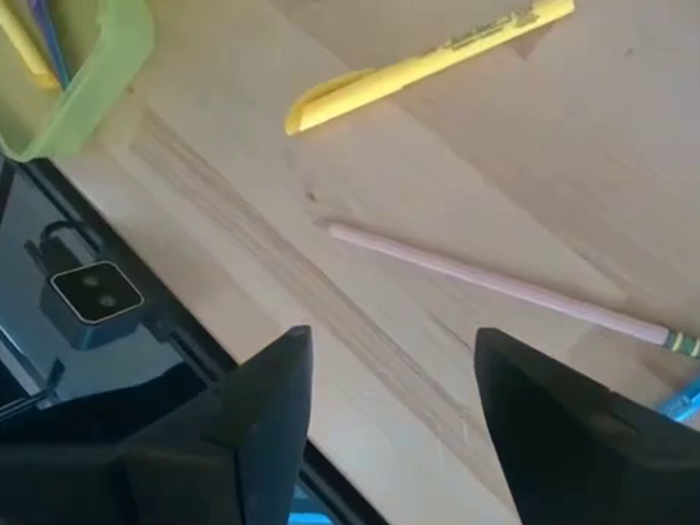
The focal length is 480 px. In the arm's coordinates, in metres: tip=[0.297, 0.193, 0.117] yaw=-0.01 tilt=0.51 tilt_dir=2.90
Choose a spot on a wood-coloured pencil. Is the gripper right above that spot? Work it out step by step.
Wood-coloured pencil: pixel (513, 291)
Spot straight below the gripper: (504, 245)
Error right in the image ≈ 0.006 m
Error up in the image ≈ -0.020 m
Image right, in the arm's axes = (cos(yaw), sin(yaw)) = (cos(-0.01), sin(-0.01)) = (1.000, -0.010)
Image up, in the arm's axes = (-sin(yaw), cos(yaw)) = (0.010, 1.000)
Move = error right × image right + error up × image up = 0.006 × (1.000, -0.010) + (-0.020) × (0.010, 1.000) = (0.006, -0.020) m
Target = tip + move = (0.297, 0.193) + (0.006, -0.020) = (0.303, 0.173) m
Length of the move = √(0.006² + (-0.020)²) = 0.021 m
Lined up (within 0.02 m)? 0.021 ≥ 0.02, so no
